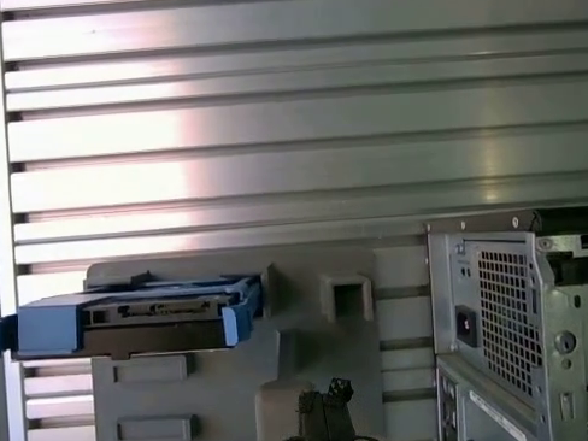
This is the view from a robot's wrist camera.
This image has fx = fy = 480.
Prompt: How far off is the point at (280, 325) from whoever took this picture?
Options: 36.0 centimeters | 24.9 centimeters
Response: 36.0 centimeters

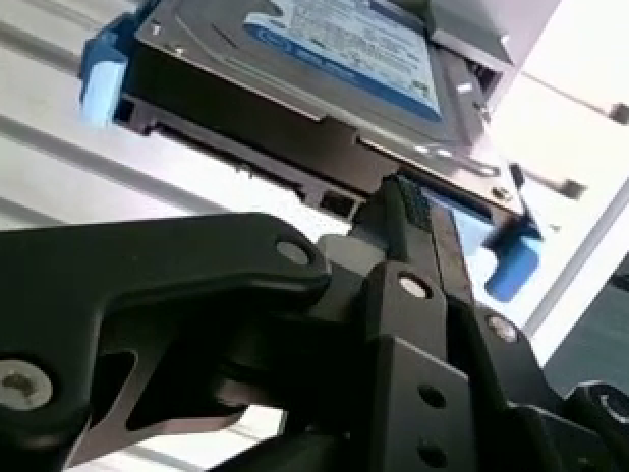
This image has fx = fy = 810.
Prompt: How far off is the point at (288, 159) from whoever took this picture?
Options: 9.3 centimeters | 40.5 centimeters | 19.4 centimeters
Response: 19.4 centimeters

